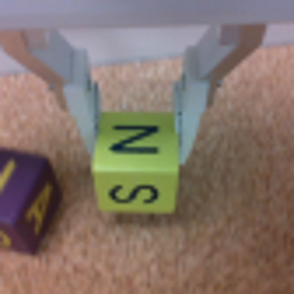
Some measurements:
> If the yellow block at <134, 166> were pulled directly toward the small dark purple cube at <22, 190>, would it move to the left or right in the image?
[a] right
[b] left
[b] left
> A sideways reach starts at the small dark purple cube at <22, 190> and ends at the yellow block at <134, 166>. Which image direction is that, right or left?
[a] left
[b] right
[b] right
